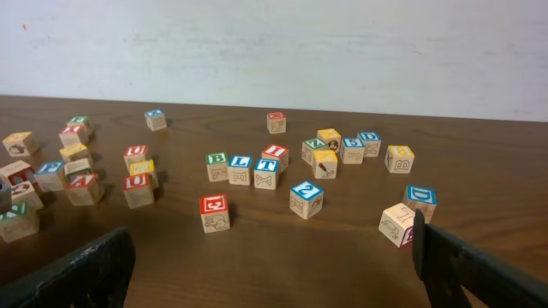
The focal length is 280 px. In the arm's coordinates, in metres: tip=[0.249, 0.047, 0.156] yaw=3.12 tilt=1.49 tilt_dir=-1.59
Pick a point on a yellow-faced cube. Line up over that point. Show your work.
Yellow-faced cube: pixel (398, 159)
Spot straight below the gripper: below the image
Error right in the image ≈ 0.180 m
Error up in the image ≈ 0.282 m
Image right, in the arm's axes = (cos(yaw), sin(yaw)) = (cos(3.12), sin(3.12)) = (-1.000, 0.022)
Image up, in the arm's axes = (-sin(yaw), cos(yaw)) = (-0.022, -1.000)
Move = error right × image right + error up × image up = 0.180 × (-1.000, 0.022) + 0.282 × (-0.022, -1.000) = (-0.186, -0.278) m
New position = tip + move = (0.249, 0.047) + (-0.186, -0.278) = (0.063, -0.231) m
Distance to move = √((-0.186)² + (-0.278)²) = 0.334 m
Lined up before moving (within 0.02 m)? 0.334 ≥ 0.02, so no
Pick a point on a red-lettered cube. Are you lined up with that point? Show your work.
Red-lettered cube: pixel (138, 189)
Spot straight below the gripper: below the image
Error right in the image ≈ -0.170 m
Error up in the image ≈ 0.210 m
Image right, in the arm's axes = (cos(yaw), sin(yaw)) = (cos(3.12), sin(3.12)) = (-1.000, 0.022)
Image up, in the arm's axes = (-sin(yaw), cos(yaw)) = (-0.022, -1.000)
Move = error right × image right + error up × image up = -0.170 × (-1.000, 0.022) + 0.210 × (-0.022, -1.000) = (0.165, -0.214) m
New position = tip + move = (0.249, 0.047) + (0.165, -0.214) = (0.414, -0.167) m
Distance to move = √(0.165² + (-0.214)²) = 0.270 m
Lined up (within 0.02 m)? 0.270 ≥ 0.02, so no
